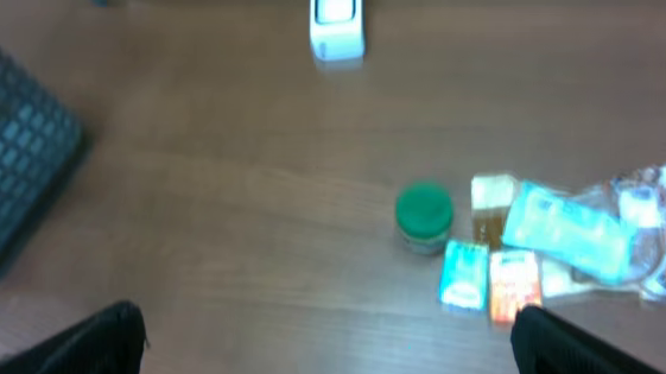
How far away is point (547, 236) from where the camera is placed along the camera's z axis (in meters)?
0.425

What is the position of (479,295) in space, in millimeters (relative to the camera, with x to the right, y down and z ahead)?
(165, 122, 436)

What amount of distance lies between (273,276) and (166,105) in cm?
42.7

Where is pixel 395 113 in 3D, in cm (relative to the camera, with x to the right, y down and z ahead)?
(10.0, -11.7, 60.8)

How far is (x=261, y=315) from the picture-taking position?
0.517 metres

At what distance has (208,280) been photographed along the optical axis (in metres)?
0.559

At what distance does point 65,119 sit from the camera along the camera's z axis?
0.668m

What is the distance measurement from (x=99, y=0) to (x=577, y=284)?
4.032 ft

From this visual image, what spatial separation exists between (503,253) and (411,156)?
19.5 cm

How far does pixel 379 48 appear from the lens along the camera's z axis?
67.7cm

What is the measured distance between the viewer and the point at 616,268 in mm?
400

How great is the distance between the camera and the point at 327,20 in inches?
25.32

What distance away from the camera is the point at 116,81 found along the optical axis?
2.686 feet

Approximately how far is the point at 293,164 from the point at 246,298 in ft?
0.701

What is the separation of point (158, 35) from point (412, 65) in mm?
586

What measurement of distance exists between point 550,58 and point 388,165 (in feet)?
0.984

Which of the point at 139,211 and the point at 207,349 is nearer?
the point at 207,349

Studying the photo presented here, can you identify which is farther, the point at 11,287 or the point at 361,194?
the point at 11,287

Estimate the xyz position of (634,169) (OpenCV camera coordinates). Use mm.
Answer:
(381, -23, 483)

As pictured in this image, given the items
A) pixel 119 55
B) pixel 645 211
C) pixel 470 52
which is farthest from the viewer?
pixel 119 55

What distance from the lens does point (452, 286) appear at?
0.447m

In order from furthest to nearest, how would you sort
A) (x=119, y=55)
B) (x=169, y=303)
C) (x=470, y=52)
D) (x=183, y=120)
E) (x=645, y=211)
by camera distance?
(x=119, y=55) > (x=183, y=120) > (x=470, y=52) > (x=169, y=303) > (x=645, y=211)
